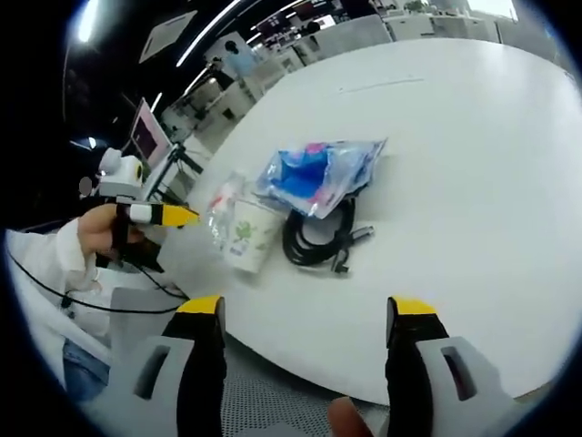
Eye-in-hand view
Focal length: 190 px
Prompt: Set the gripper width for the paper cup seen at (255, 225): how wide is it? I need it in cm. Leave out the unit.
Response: 5.6

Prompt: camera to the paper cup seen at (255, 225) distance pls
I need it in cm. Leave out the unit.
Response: 22.6

